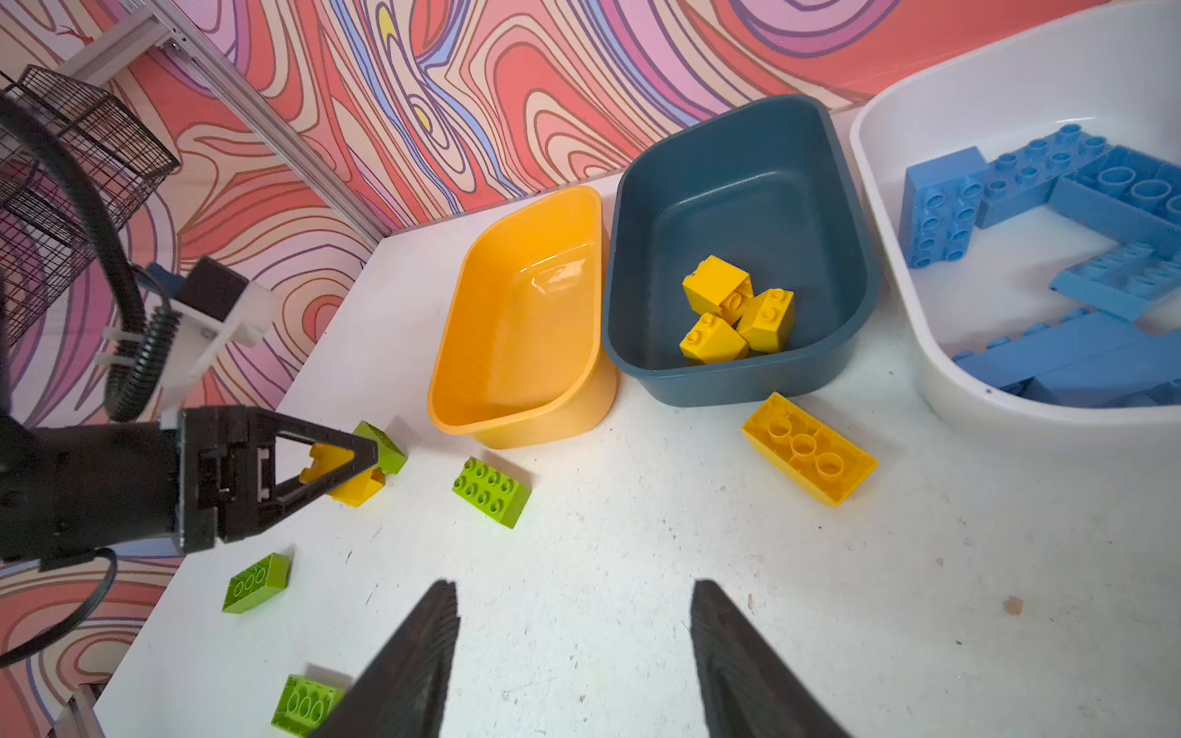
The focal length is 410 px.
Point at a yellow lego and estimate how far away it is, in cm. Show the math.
Pixel: (806, 449)
Opposite edges: (787, 474), (826, 426)
Apparent span = √((826 - 787)² + (474 - 426)²) = 62 px
Physical span ≈ 3.4 cm
Distance = focal length × physical span / apparent span = 410 × 3.4 / 62 = 22.5 cm
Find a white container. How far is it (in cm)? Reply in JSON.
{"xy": [969, 90], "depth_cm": 27.7}
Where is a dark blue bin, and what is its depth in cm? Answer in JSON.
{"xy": [740, 190], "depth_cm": 38.8}
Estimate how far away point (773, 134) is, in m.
0.353
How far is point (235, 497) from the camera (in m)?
0.213
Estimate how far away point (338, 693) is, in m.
0.320
